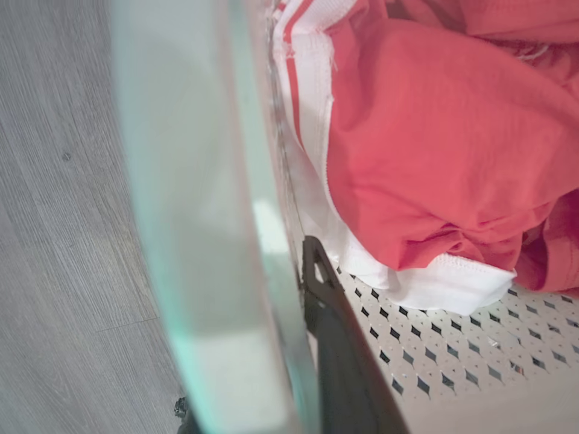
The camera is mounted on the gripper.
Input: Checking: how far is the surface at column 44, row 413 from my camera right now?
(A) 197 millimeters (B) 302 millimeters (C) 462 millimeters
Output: C
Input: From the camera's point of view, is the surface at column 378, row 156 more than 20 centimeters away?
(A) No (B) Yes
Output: A
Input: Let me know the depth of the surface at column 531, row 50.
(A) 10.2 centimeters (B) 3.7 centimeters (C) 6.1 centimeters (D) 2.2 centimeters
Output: A
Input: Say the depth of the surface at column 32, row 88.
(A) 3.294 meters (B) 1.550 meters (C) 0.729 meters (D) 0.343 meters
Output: D
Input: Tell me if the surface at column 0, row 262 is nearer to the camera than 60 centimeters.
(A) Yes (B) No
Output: A
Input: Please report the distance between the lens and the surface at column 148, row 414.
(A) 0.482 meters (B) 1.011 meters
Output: A
